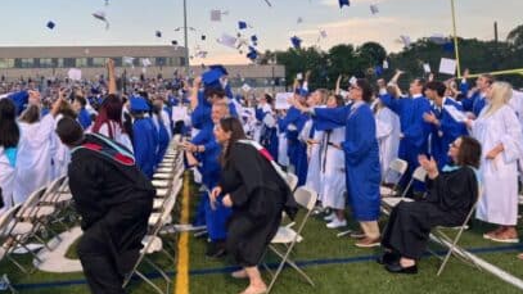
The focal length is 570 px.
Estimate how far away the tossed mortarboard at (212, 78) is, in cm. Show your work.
Opposite edges: (201, 76), (222, 76)
Physical size ≈ 25.6 cm
Size in the image = 222 - 201 = 21 px
Depth = focal length × physical size / size in the image = 570 × 25.6 / 21 = 694.9 cm
